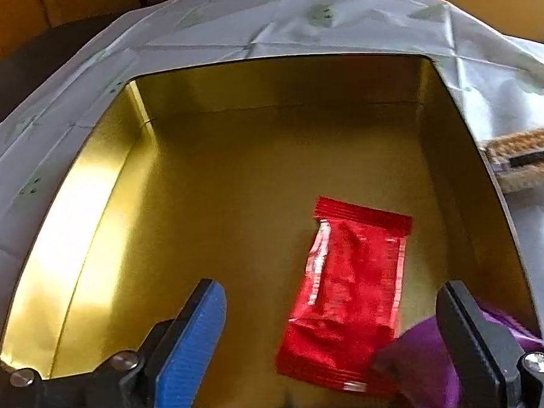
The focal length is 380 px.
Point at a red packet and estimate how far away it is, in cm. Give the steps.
Pixel: (350, 297)
Edges: (299, 286), (399, 309)
Apparent size = √((399 − 299)² + (309 − 286)²) = 103 px
Actual size ≈ 5.3 cm
Depth = focal length × actual size ÷ apparent size = 380 × 5.3 ÷ 103 = 19.6 cm
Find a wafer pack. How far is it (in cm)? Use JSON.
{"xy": [543, 155], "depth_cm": 26.1}
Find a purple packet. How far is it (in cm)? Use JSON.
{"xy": [426, 363], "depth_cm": 13.8}
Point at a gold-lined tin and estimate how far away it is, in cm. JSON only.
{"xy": [270, 87], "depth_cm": 32.7}
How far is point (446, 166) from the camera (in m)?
0.274
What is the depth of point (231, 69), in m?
0.312
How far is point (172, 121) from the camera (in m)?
0.335
